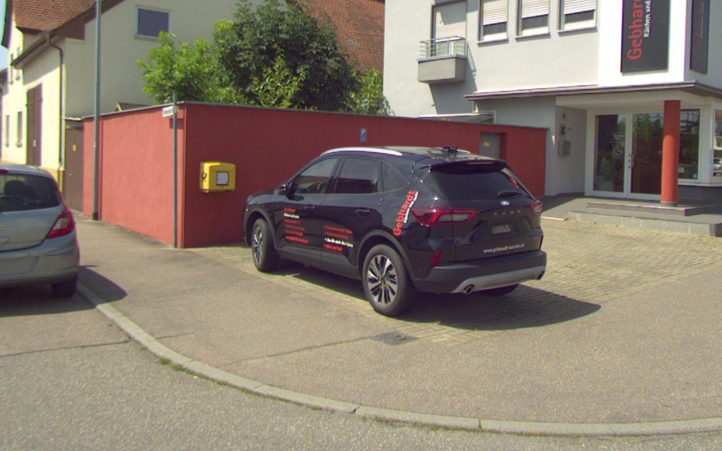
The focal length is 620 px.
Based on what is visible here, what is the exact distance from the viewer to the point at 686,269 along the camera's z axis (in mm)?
9136

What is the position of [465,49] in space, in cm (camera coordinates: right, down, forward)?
(299, -485, 1752)

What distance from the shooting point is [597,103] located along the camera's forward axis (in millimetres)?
15613

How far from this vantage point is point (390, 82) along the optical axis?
64.8 feet

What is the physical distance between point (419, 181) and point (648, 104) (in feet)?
38.8

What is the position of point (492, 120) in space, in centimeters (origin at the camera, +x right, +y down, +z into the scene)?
(359, -277, 1697)

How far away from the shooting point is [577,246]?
34.7 feet

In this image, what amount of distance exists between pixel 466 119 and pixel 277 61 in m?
5.92

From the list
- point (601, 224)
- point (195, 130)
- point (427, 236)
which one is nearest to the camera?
point (427, 236)

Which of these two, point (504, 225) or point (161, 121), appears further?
point (161, 121)

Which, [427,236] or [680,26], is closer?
[427,236]

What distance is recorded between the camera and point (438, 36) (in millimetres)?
18335

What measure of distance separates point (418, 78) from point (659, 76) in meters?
7.00

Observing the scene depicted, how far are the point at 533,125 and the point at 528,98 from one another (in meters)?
1.15

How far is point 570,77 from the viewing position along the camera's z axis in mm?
15294

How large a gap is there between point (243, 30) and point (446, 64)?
6.09m

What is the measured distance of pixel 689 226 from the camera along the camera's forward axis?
1232 centimetres

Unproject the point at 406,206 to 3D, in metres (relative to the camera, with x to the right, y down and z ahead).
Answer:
(0.44, -0.18, 6.13)

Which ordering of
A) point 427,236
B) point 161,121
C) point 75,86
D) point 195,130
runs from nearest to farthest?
point 427,236
point 195,130
point 161,121
point 75,86

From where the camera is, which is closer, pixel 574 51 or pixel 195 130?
pixel 195 130

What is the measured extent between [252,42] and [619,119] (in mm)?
10890

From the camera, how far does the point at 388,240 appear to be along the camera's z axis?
21.0ft

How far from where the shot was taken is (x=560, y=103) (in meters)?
15.7
